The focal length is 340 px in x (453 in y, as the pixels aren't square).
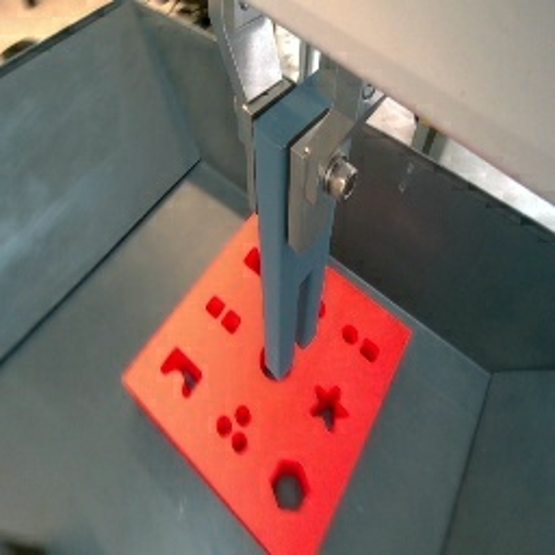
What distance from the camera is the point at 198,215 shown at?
52.2 centimetres

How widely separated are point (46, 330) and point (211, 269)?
22.5 centimetres

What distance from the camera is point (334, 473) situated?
32.2 cm

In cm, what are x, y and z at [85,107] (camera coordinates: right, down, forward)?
(-26.0, -17.9, 46.9)

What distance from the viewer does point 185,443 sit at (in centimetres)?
33.1

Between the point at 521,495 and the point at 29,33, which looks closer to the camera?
the point at 521,495

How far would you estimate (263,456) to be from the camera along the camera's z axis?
327 millimetres

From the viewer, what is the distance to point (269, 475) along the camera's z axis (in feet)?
1.049

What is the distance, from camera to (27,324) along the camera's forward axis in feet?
1.400

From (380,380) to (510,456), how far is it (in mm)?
141

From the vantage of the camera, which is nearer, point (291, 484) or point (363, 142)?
point (291, 484)

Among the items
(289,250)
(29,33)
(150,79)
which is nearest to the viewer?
(289,250)

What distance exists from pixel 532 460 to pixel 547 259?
14.9cm

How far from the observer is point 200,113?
1.746ft

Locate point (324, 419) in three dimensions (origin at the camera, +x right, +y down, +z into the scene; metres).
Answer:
(0.058, 0.116, 0.368)

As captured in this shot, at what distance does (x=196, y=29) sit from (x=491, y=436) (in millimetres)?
542

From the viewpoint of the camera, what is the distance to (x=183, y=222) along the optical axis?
516 millimetres

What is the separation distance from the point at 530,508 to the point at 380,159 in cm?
29.7

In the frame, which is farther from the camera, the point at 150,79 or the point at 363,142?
the point at 150,79

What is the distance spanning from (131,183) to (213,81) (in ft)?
0.547

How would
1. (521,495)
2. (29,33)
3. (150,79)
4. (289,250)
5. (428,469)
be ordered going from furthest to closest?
(29,33), (150,79), (428,469), (521,495), (289,250)

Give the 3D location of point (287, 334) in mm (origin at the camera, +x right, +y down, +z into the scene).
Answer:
(10, 26, 201)

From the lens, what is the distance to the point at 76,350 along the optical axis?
1.391 feet
